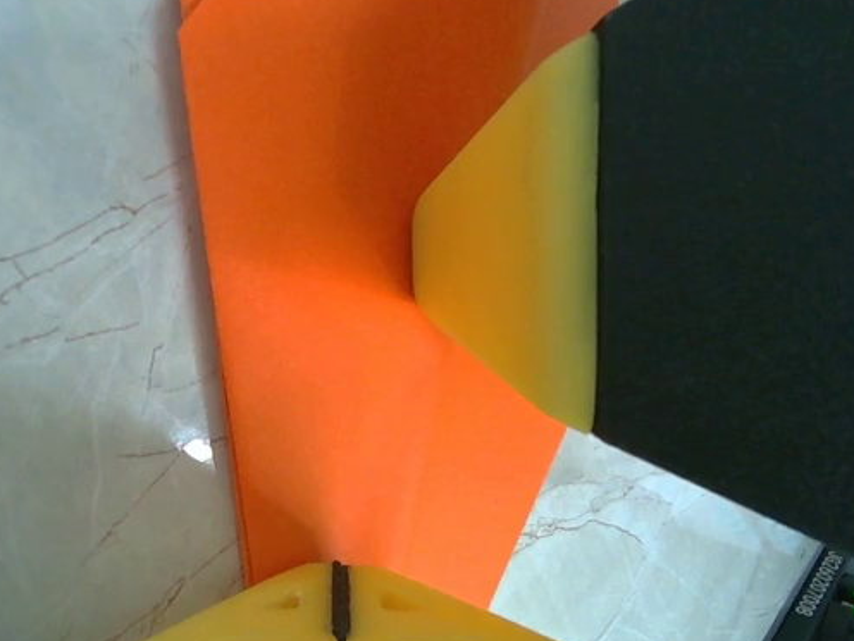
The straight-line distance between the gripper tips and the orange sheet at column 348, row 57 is 7.3 centimetres.
